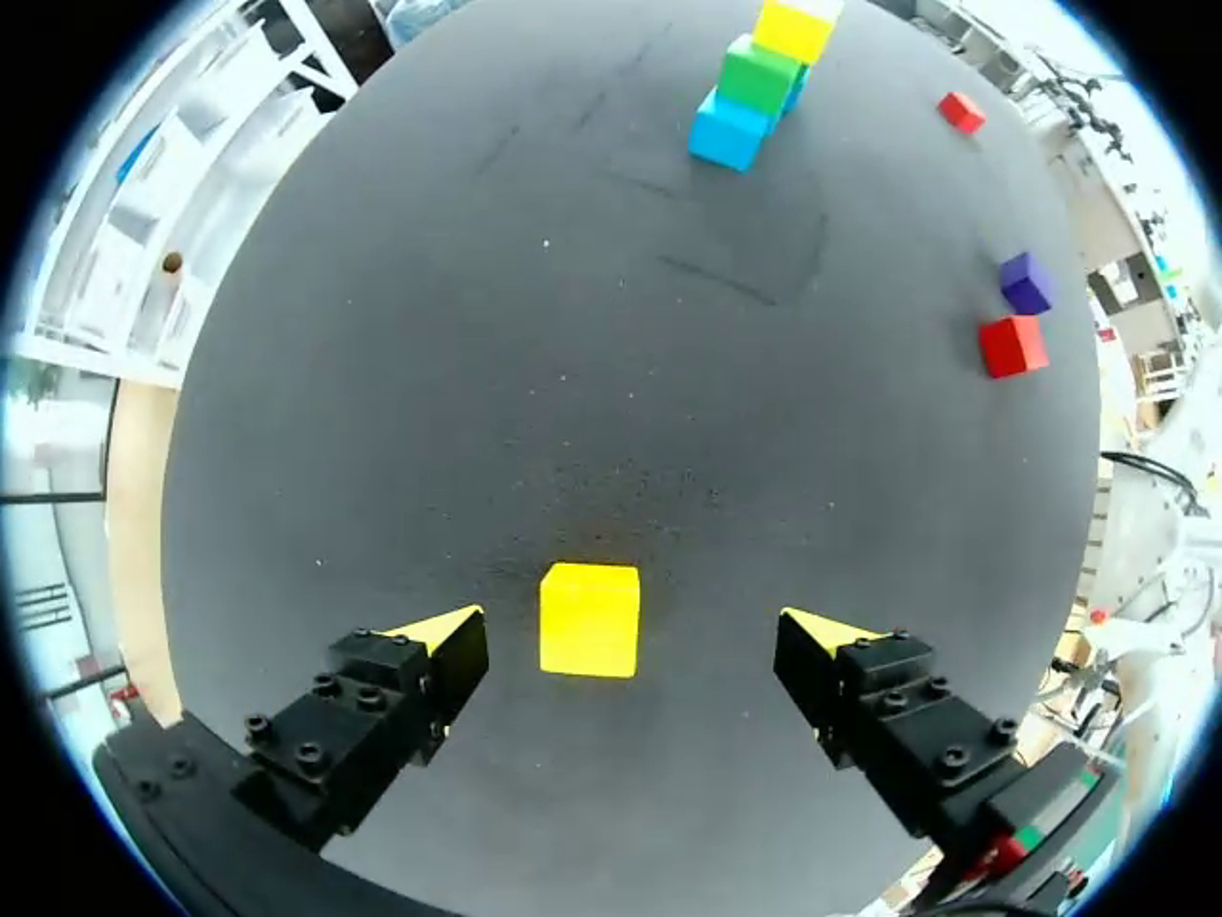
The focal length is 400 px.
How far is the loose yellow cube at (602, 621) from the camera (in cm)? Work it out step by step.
Actual span ≈ 3.0 cm
Endpoints: (539, 618), (639, 623)
Apparent span = √((639 − 539)² + (623 − 618)²) = 100 px
Distance = focal length × actual span / apparent span = 400 × 3.0 / 100 = 12.0 cm
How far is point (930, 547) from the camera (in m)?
0.146
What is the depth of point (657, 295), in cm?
14.7
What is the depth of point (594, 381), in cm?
14.5
